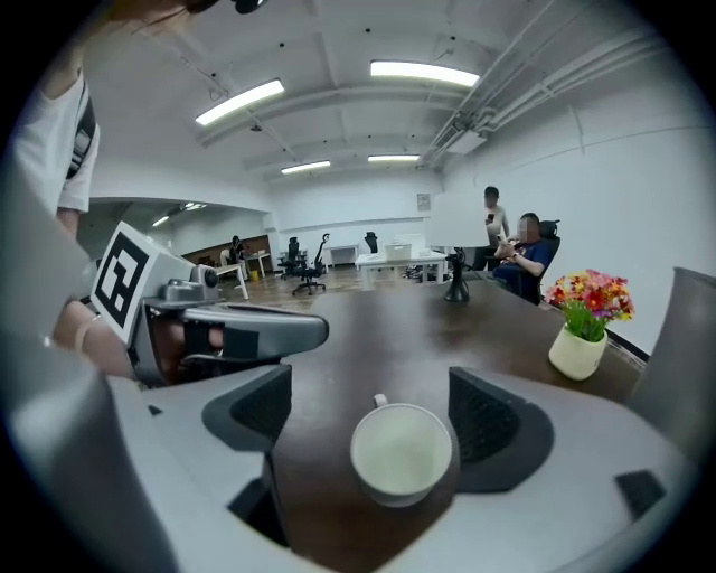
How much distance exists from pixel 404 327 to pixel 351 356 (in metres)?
0.17

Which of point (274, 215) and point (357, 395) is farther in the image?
point (274, 215)

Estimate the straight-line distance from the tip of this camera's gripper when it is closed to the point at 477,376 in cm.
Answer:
7.3

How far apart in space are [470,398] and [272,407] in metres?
0.09

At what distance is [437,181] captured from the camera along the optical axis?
4557 mm

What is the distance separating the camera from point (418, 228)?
5.04m

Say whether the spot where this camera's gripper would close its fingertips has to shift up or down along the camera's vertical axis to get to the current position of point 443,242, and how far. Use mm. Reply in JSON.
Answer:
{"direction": "up", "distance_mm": 184}

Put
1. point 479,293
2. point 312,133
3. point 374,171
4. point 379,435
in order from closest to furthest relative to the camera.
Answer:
point 379,435 → point 479,293 → point 312,133 → point 374,171

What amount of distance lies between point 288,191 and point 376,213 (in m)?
2.96

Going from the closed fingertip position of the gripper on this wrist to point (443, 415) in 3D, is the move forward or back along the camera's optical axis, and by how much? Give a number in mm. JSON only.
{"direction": "forward", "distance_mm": 89}

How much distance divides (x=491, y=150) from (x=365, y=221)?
147.77 inches

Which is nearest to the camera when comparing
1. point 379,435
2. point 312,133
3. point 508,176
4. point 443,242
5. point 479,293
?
point 379,435

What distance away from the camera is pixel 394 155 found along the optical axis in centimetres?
325.3

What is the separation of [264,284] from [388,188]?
178.40 inches

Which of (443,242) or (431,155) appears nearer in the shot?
(443,242)

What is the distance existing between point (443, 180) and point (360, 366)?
5.99 meters

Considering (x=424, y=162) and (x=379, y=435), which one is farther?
(x=424, y=162)

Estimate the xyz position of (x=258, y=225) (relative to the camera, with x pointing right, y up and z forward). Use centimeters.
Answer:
(-361.7, 203.0, 491.5)

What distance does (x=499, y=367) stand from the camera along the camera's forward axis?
0.831 ft

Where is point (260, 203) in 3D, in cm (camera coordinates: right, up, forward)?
(-317.1, 246.4, 422.5)

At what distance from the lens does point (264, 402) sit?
2.37 inches

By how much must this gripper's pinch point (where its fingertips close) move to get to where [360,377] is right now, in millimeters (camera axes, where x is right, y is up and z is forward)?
(-4, -117, 182)

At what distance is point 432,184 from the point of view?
4590mm

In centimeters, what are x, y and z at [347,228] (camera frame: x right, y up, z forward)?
(-61.0, 179.7, 512.0)

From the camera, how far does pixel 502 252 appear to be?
1.19 m

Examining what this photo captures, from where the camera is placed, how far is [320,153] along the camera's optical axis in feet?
11.18

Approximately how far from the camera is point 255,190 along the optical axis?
393.2cm
